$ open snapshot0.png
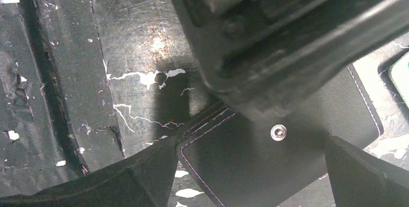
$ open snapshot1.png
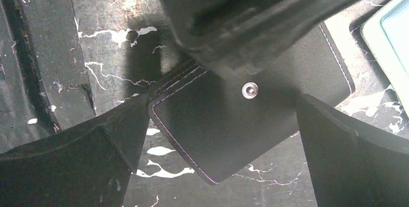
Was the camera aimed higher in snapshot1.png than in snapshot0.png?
No

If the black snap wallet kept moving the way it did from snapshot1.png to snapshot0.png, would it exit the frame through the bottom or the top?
The bottom

